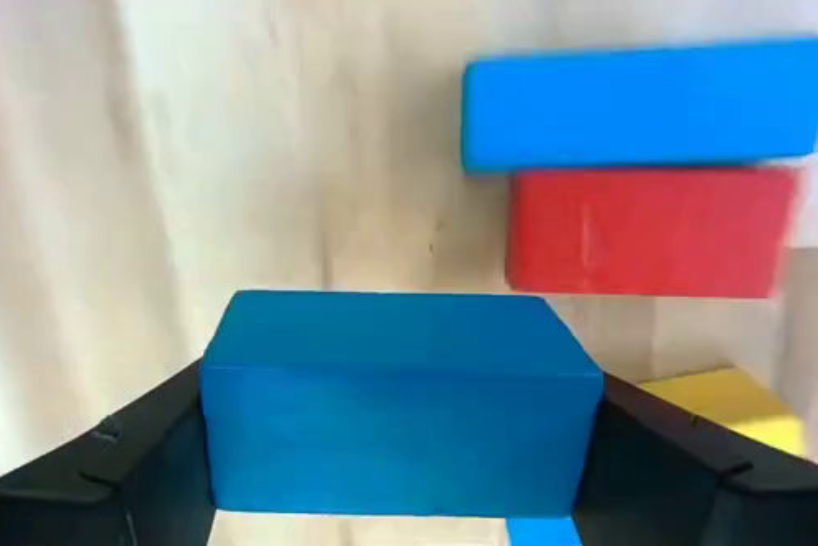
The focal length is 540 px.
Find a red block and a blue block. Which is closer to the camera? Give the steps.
Red block: at (622, 232), depth ≈ 13.1 cm
Blue block: at (400, 404), depth ≈ 8.3 cm
Comparison: 8.3 < 13.1
Closer: blue block
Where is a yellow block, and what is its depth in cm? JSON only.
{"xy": [720, 395], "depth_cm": 14.1}
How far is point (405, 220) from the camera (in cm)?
15.3
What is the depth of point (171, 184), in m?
0.160
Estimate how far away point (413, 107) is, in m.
0.144
